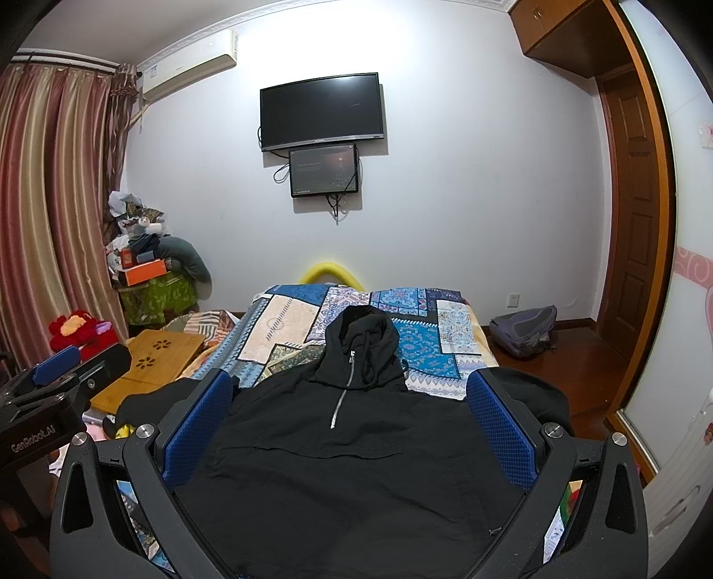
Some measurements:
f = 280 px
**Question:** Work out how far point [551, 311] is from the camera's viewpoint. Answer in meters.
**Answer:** 1.374 meters

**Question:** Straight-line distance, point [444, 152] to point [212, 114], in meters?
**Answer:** 1.532 meters

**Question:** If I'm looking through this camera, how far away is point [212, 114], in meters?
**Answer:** 1.393 meters

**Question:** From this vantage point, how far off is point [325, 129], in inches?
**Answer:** 53.0 inches

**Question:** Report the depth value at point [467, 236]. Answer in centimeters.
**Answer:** 153.9 centimeters

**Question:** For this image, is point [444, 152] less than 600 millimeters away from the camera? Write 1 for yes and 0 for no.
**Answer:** 0

